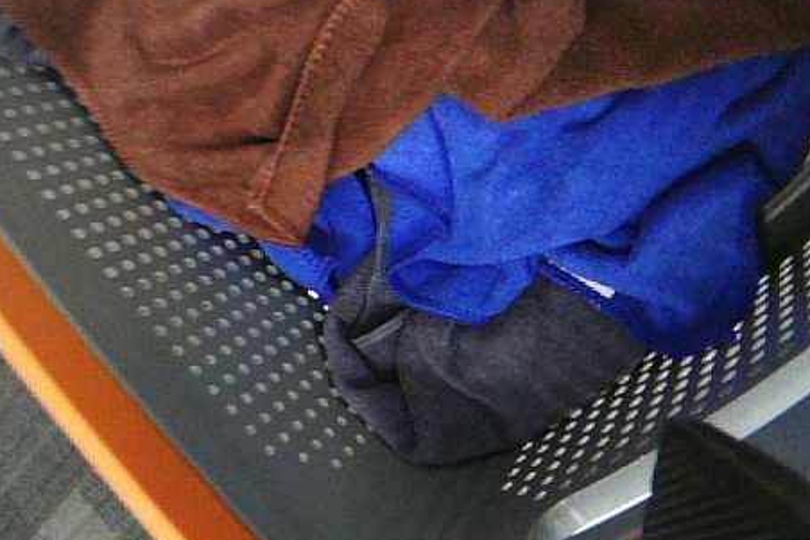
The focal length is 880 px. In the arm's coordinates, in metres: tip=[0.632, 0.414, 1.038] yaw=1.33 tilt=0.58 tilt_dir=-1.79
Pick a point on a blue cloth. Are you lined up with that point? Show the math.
Blue cloth: at (586, 207)
Where the gripper would land: (652, 154)
Error right in the image: about -0.017 m
Error up in the image: about -0.020 m
Image right, in the arm's axes = (cos(yaw), sin(yaw)) = (cos(1.33), sin(1.33)) = (0.238, 0.971)
Image up, in the arm's axes = (-sin(yaw), cos(yaw)) = (-0.971, 0.238)
Move = error right * image right + error up * image up = -0.017 * (0.238, 0.971) + (-0.020) * (-0.971, 0.238) = (0.015, -0.021) m
New position = tip + move = (0.632, 0.414) + (0.015, -0.021) = (0.647, 0.393) m
Distance to move = sqrt(0.015^2 + (-0.021)^2) = 0.026 m
Lined up (within 0.02 m)? 0.026 >= 0.02, so no
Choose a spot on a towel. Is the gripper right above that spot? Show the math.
Towel: at (266, 26)
Where the gripper would land: (652, 154)
Error right in the image: about -0.146 m
Error up in the image: about 0.031 m
Image right, in the arm's axes = (cos(yaw), sin(yaw)) = (cos(1.33), sin(1.33)) = (0.238, 0.971)
Image up, in the arm's axes = (-sin(yaw), cos(yaw)) = (-0.971, 0.238)
Move = error right * image right + error up * image up = -0.146 * (0.238, 0.971) + 0.031 * (-0.971, 0.238) = (-0.065, -0.134) m
New position = tip + move = (0.632, 0.414) + (-0.065, -0.134) = (0.567, 0.280) m
Distance to move = sqrt((-0.065)^2 + (-0.134)^2) = 0.149 m
Lined up (within 0.02 m)? 0.149 >= 0.02, so no
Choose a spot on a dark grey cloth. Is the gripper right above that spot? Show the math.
Dark grey cloth: at (479, 375)
Where the gripper would land: (652, 154)
Error right in the image: about -0.049 m
Error up in the image: about -0.098 m
Image right, in the arm's axes = (cos(yaw), sin(yaw)) = (cos(1.33), sin(1.33)) = (0.238, 0.971)
Image up, in the arm's axes = (-sin(yaw), cos(yaw)) = (-0.971, 0.238)
Move = error right * image right + error up * image up = -0.049 * (0.238, 0.971) + (-0.098) * (-0.971, 0.238) = (0.083, -0.071) m
New position = tip + move = (0.632, 0.414) + (0.083, -0.071) = (0.715, 0.343) m
Distance to move = sqrt(0.083^2 + (-0.071)^2) = 0.109 m
Lined up (within 0.02 m)? 0.109 >= 0.02, so no
